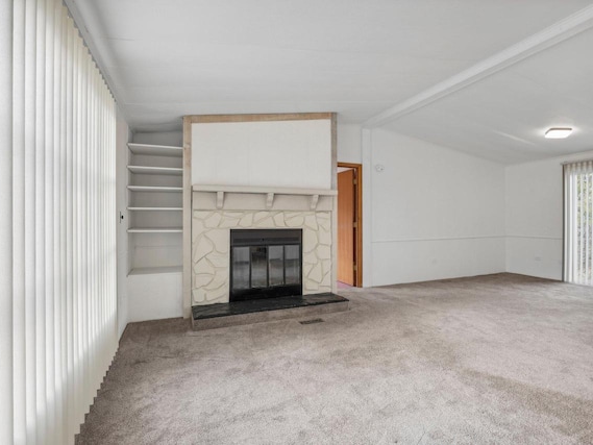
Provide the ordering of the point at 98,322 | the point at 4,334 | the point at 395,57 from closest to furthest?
1. the point at 4,334
2. the point at 98,322
3. the point at 395,57

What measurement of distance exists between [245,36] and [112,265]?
2.09m

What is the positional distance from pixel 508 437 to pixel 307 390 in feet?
3.86

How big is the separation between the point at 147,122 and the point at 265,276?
7.87 ft

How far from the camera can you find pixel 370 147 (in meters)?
5.76

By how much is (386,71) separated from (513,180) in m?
5.00

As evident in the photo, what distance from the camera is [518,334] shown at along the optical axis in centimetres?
340

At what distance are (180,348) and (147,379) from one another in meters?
0.60

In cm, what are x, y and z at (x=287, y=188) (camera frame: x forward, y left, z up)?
(443, 11, 43)

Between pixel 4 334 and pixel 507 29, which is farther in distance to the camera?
pixel 507 29

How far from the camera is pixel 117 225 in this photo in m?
3.23

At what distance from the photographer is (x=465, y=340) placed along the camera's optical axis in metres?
3.24

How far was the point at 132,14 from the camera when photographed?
2.22 meters

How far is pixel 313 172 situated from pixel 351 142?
4.37 ft

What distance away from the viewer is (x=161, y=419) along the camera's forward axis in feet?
6.79

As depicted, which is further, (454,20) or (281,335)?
(281,335)

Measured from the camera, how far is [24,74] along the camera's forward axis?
1.32m

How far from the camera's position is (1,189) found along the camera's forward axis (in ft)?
3.81

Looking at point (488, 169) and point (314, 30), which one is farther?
point (488, 169)

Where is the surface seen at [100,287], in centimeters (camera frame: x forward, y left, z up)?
(253, 137, -45)

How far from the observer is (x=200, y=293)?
4.21 meters

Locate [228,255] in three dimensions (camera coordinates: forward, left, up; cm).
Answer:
(433, 82, -41)

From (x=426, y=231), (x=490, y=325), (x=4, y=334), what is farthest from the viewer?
(x=426, y=231)
